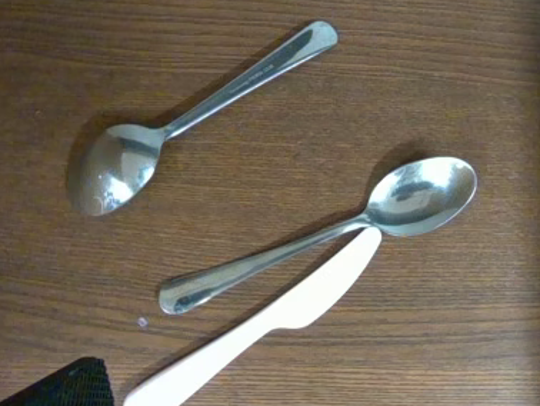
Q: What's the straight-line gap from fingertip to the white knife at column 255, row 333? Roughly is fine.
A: Roughly 18cm.
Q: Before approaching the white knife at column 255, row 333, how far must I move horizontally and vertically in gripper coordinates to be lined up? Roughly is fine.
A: Left: 4cm and down: 10cm.
